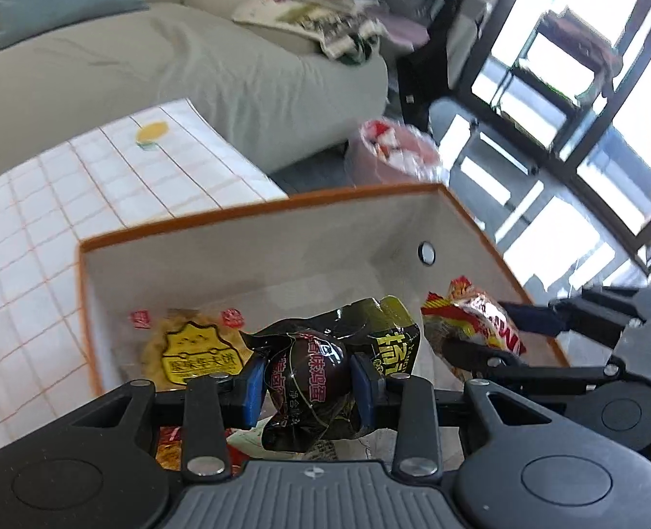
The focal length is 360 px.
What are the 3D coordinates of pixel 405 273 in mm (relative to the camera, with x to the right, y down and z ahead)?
(85, 9, 378)

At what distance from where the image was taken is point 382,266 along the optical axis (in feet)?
1.233

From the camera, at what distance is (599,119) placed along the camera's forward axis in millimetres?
1382

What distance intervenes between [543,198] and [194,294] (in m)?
1.984

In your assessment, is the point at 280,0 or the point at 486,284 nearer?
the point at 486,284

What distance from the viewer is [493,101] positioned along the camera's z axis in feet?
5.615

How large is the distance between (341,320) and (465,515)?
0.384 ft

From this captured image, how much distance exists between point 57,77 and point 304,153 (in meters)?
0.595

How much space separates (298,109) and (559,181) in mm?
1679

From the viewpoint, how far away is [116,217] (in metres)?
0.327

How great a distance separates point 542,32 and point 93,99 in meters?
1.797

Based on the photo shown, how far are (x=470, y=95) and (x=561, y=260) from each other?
3.428ft

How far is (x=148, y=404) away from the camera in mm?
79

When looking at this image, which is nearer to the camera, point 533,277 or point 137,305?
point 137,305

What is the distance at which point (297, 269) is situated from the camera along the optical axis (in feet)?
1.040

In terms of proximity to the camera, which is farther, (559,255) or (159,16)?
(559,255)

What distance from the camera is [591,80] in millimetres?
1245

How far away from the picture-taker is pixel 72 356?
0.234 m

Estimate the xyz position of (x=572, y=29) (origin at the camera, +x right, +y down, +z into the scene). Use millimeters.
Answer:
(1119, -1065, 1067)

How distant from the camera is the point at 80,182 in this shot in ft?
1.117

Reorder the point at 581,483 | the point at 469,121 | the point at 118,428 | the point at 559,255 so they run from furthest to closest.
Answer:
the point at 469,121 → the point at 559,255 → the point at 118,428 → the point at 581,483

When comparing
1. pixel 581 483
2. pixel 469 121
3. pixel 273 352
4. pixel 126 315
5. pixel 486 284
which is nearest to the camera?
pixel 581 483

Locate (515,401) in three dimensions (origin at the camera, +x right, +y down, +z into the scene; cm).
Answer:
(5.0, 3.5, 8.0)
